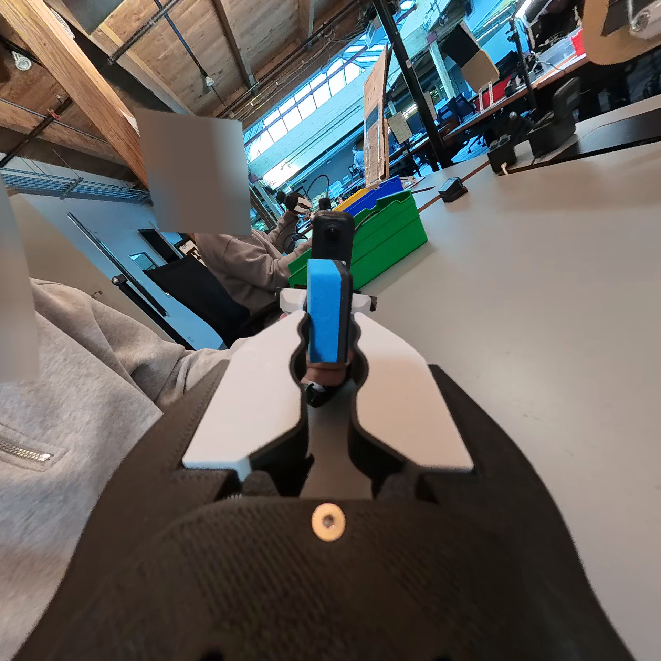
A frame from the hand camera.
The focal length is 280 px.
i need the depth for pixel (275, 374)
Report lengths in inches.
3.5 inches.
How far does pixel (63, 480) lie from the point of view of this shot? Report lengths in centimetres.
22.4 centimetres.
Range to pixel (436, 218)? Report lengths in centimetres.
64.6 centimetres.
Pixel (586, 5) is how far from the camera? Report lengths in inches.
10.2 inches.
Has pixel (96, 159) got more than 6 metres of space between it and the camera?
Nope.
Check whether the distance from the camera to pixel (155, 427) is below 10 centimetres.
Yep.
